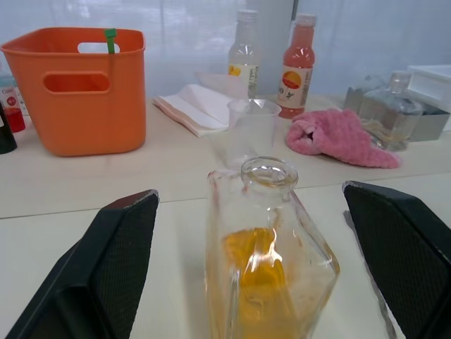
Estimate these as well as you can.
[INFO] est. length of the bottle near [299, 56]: 7.5 inches.
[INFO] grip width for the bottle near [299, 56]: 2.1 inches.
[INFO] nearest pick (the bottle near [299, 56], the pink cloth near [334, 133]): The pink cloth.
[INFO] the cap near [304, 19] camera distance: 20.0 inches.
